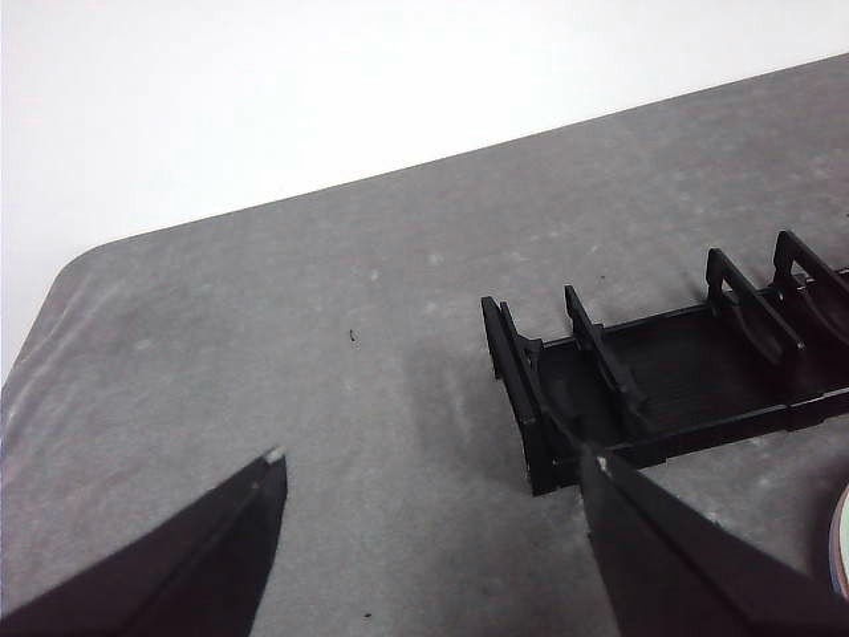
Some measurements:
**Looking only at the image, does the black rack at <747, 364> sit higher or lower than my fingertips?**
In the image, the black rack at <747, 364> appears higher than the fingertips.

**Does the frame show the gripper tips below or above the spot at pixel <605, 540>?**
The gripper tips appear above the spot at pixel <605, 540> in the frame.

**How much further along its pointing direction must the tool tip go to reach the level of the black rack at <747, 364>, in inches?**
Around 11.5 in to go.

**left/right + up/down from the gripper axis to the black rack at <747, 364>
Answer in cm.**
It's 22.4 cm right and 11.2 cm down.

